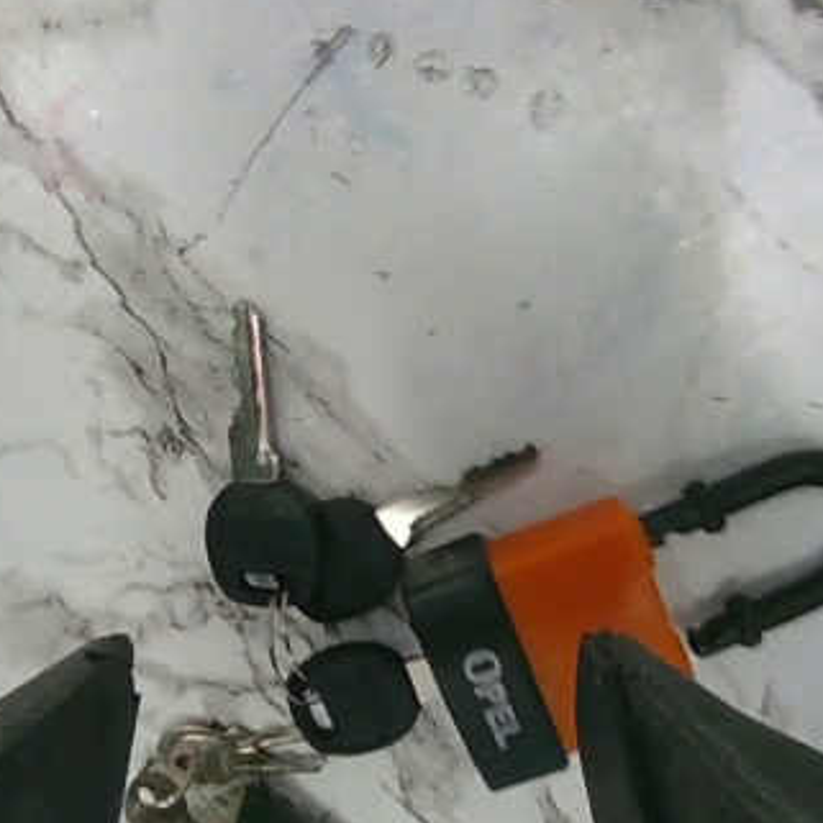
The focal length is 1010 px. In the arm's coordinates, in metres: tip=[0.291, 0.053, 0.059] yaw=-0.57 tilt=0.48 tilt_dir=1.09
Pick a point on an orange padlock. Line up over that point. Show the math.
Orange padlock: at (503, 611)
Spot straight below the gripper: (378, 556)
Error right in the picture ≈ 0.022 m
Error up in the picture ≈ -0.003 m
Picture right, in the arm's axes = (cos(yaw), sin(yaw)) = (cos(-0.57), sin(-0.57)) = (0.842, -0.540)
Picture up, in the arm's axes = (-sin(yaw), cos(yaw)) = (0.540, 0.842)
Move = error right × picture right + error up × picture up = 0.022 × (0.842, -0.540) + (-0.003) × (0.540, 0.842) = (0.017, -0.014) m
Goal = tip + move = (0.291, 0.053) + (0.017, -0.014) = (0.308, 0.039) m
Length of the move = √(0.017² + (-0.014)²) = 0.022 m
Lined up to begin with (within 0.02 m)? 0.022 ≥ 0.02, so no
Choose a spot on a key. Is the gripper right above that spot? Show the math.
Key: at (257, 521)
Spot straight below the gripper: (378, 556)
Error right in the picture ≈ -0.021 m
Error up in the picture ≈ 0.009 m
Picture right, in the arm's axes = (cos(yaw), sin(yaw)) = (cos(-0.57), sin(-0.57)) = (0.842, -0.540)
Picture up, in the arm's axes = (-sin(yaw), cos(yaw)) = (0.540, 0.842)
Move = error right × picture right + error up × picture up = -0.021 × (0.842, -0.540) + 0.009 × (0.540, 0.842) = (-0.013, 0.019) m
Goal = tip + move = (0.291, 0.053) + (-0.013, 0.019) = (0.278, 0.072) m
Length of the move = √((-0.013)² + 0.019²) = 0.023 m
Lined up (within 0.02 m)? 0.023 ≥ 0.02, so no
